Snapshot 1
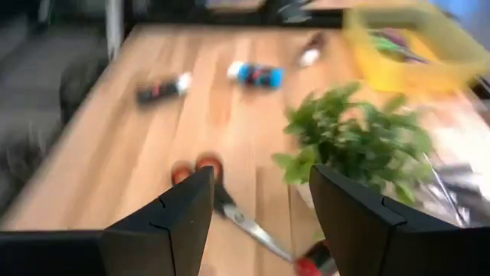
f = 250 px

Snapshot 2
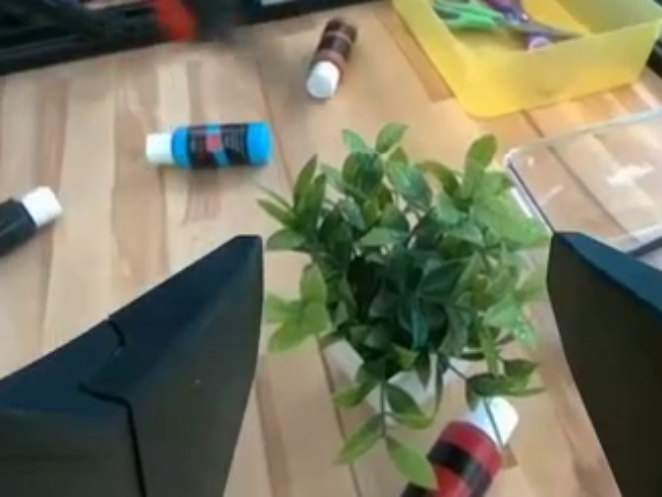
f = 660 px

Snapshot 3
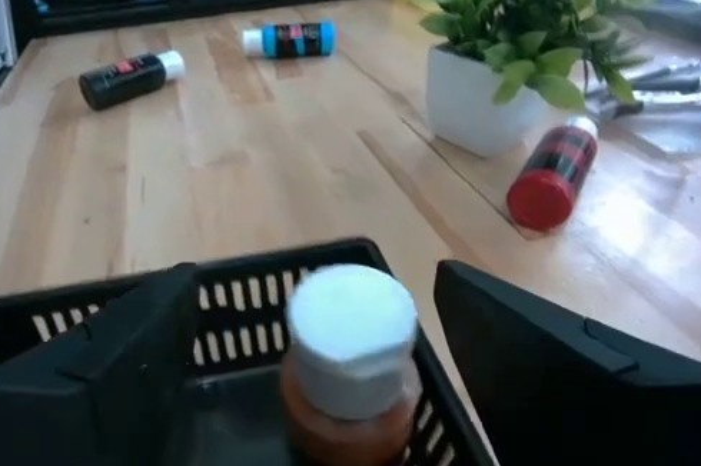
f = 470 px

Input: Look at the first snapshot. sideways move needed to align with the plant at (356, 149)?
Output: The left/right displacement of the plant at (356, 149) relative to the tool tip is 3.7 inches to the right.
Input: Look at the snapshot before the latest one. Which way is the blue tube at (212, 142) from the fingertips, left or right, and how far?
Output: The left/right displacement of the blue tube at (212, 142) relative to the tool tip is 5.1 inches to the left.
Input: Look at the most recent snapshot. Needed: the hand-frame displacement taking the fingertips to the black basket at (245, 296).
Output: Relative to the jaws and in their own frame, the black basket at (245, 296) is 1.0 inches to the left, 1.8 inches down and 2.8 inches forward.
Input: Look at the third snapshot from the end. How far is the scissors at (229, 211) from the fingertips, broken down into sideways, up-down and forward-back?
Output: I can touch the scissors at (229, 211) with my fingertips by moving 1.1 inches to the left, 5.8 inches down and 6.8 inches forward.
